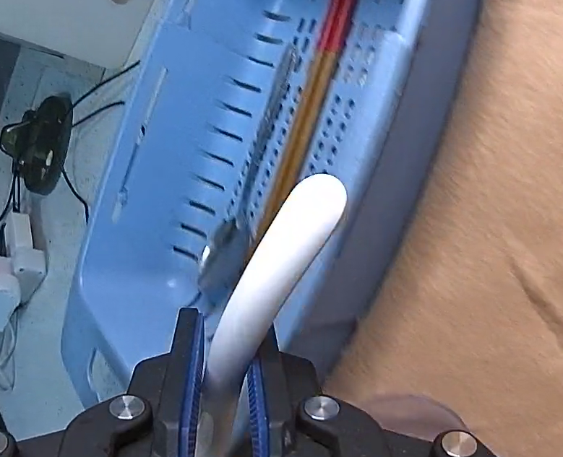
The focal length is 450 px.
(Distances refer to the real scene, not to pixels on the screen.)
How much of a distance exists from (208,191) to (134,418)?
235 mm

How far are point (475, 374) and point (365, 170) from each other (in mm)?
88

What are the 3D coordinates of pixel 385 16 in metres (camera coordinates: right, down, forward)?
(0.061, -0.116, 0.224)

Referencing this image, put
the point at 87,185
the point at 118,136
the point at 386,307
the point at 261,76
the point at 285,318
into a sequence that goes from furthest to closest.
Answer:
the point at 87,185 > the point at 261,76 > the point at 118,136 > the point at 386,307 > the point at 285,318

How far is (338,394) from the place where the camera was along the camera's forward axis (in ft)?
0.621

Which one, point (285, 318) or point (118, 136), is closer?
point (285, 318)

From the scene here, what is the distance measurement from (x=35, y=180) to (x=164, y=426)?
1.735 feet

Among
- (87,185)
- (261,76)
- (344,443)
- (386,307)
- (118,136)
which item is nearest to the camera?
(344,443)

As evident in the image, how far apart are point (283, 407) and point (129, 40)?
42.5 cm

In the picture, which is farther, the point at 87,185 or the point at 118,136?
the point at 87,185

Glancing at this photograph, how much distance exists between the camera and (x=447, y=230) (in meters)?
0.166

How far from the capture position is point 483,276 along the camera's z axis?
0.154m

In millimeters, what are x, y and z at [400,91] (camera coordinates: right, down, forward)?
(39, -43, 134)

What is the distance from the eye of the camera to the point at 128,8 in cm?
39.1

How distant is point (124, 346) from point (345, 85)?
19.1 centimetres

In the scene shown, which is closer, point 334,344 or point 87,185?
point 334,344

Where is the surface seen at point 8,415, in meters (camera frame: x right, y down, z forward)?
(-0.413, 0.302, 0.556)

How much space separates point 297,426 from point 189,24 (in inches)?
9.72

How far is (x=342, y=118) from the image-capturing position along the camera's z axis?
0.237 m

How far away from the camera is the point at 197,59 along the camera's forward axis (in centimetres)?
26.6

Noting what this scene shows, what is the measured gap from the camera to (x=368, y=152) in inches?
5.36

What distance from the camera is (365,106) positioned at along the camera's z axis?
0.137 metres

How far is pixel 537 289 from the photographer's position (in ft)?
0.462
